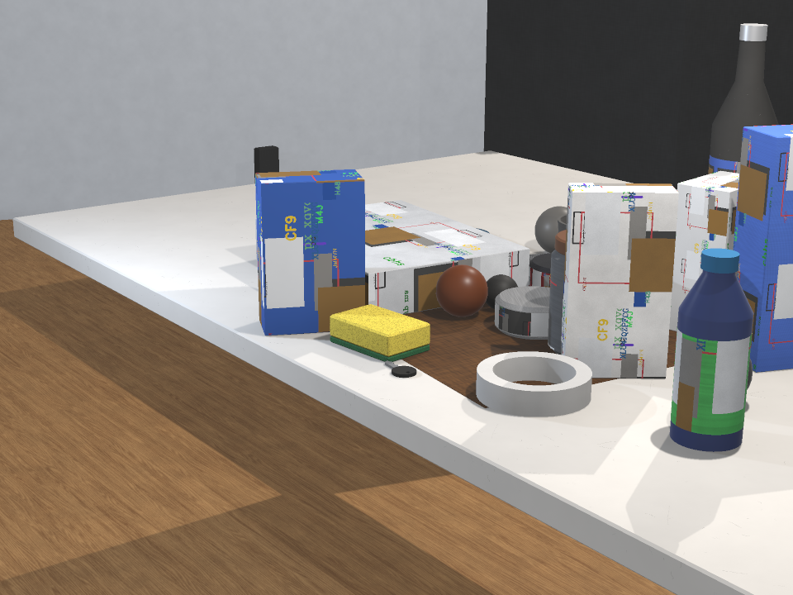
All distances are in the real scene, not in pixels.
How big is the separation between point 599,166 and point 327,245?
1.413m

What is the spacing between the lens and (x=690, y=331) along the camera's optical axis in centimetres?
103.8

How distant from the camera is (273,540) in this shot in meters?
2.218

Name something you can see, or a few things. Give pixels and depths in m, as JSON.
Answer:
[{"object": "sponge", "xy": [379, 333], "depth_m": 1.257}, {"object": "key", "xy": [401, 370], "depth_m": 1.228}]

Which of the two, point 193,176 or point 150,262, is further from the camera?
point 193,176

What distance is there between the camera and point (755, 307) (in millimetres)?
1226

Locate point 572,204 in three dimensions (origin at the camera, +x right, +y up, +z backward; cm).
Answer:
(16.0, 8.5, -117.0)

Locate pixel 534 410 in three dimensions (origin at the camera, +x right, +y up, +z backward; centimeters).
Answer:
(12.1, -9.9, -112.4)

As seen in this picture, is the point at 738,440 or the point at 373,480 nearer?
the point at 738,440

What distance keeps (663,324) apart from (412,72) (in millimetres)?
3609

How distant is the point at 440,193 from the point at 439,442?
951 millimetres

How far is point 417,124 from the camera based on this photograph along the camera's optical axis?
4.765 metres

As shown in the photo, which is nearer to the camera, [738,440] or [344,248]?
[738,440]

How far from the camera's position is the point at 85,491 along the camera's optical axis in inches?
94.43

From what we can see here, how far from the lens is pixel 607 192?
45.91 inches

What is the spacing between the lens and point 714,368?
1.035 meters

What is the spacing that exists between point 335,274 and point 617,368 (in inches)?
12.17

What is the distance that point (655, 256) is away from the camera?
118.3 cm
